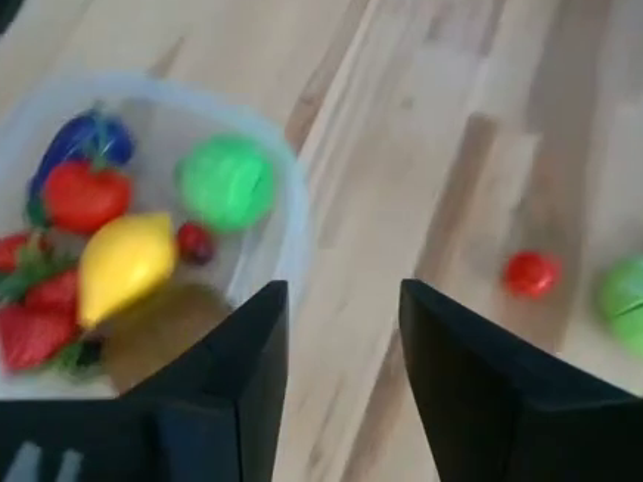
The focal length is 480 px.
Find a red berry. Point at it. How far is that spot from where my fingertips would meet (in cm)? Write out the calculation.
Where the fingertips would meet: at (352, 301), depth ≈ 10.9 cm
Red berry: at (531, 274), depth ≈ 25.6 cm
Ahead = object depth - fingertip depth = 25.6 - 10.9 = 14.7 cm
Right of the fingertips ≈ 11.1 cm
Down from the fingertips ≈ 1.1 cm
Distance = sqrt(ahead^2 + right^2 + down^2) = sqrt(14.7^2 + 11.1^2 + 1.1^2) = 18.5 cm
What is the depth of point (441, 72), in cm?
31.5
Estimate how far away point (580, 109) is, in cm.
30.8
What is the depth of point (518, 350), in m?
0.07
